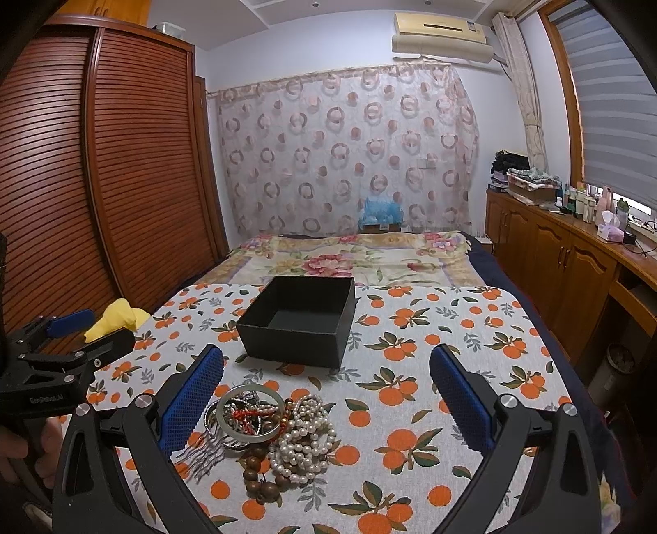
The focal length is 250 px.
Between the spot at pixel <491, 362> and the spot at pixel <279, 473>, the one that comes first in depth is the spot at pixel <279, 473>.
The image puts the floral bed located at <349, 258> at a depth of 129.9 cm.
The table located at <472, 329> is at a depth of 30.9 cm.
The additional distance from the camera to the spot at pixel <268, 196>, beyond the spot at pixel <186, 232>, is 103.7 cm.
